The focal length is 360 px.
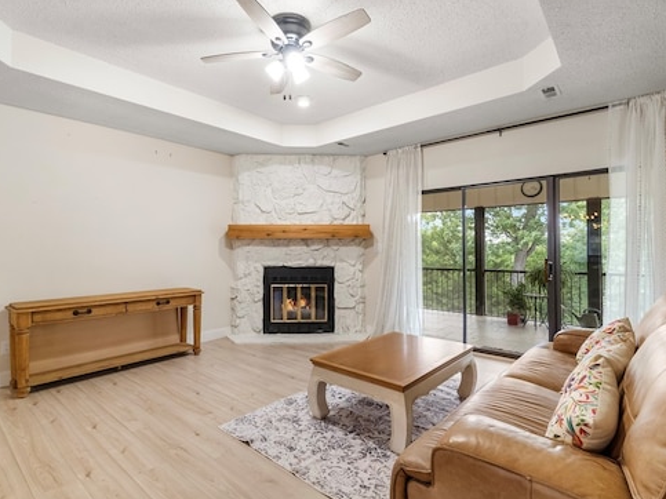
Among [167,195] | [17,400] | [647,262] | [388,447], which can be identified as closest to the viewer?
[388,447]

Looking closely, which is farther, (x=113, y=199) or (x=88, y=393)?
(x=113, y=199)

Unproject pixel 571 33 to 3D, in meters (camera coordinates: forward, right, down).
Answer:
(2.30, 1.42, -1.30)

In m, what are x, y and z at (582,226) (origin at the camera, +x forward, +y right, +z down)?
(3.75, 2.40, -0.22)

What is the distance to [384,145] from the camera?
15.2 feet

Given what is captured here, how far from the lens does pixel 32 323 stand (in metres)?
2.80

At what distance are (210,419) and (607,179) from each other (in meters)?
4.00

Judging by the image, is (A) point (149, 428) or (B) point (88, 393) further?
(B) point (88, 393)

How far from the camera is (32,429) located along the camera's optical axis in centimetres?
228

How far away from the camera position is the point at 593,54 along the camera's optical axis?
2546 millimetres

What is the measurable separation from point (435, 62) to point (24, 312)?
3.89 m

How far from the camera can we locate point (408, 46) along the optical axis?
278 centimetres

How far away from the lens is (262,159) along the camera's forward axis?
191 inches

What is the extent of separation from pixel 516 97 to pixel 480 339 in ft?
9.31

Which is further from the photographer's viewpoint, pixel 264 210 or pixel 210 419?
pixel 264 210

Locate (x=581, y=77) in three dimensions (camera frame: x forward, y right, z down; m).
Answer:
(2.88, 1.84, -1.29)

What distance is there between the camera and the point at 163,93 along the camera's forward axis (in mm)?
3223

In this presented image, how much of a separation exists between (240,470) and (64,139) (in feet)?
11.2

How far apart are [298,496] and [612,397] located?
1425 mm

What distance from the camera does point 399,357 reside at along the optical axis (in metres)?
2.66

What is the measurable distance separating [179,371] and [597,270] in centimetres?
411

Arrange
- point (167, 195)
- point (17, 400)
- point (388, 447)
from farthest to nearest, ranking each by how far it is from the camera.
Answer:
point (167, 195), point (17, 400), point (388, 447)

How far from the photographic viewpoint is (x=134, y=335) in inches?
148
